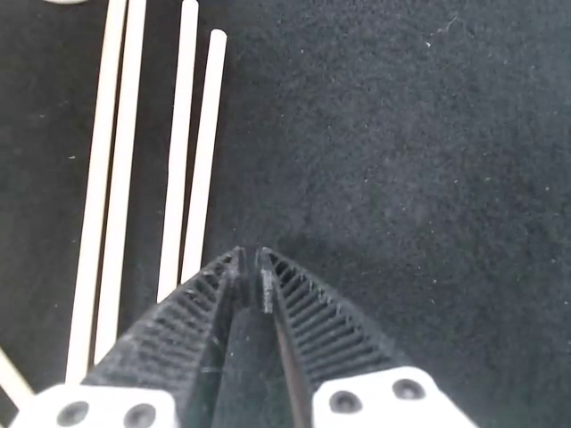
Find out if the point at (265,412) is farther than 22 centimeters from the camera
no
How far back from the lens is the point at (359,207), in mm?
154 millimeters
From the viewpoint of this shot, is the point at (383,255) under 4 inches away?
no
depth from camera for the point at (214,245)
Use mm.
149 millimeters
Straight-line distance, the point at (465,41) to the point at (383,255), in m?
0.093 meters
